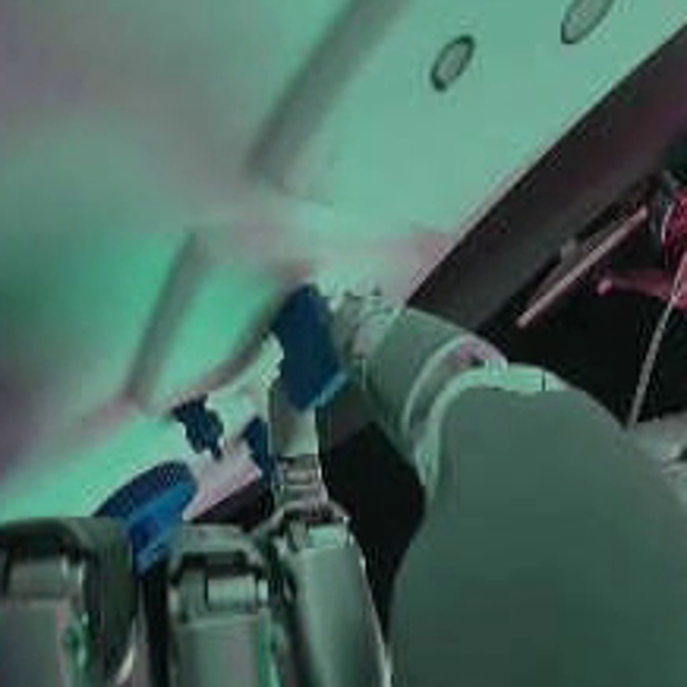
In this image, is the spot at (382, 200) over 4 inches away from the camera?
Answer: yes
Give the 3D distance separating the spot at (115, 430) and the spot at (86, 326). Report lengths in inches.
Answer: 1.9 inches
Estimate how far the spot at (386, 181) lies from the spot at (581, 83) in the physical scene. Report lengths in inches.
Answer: 3.6 inches
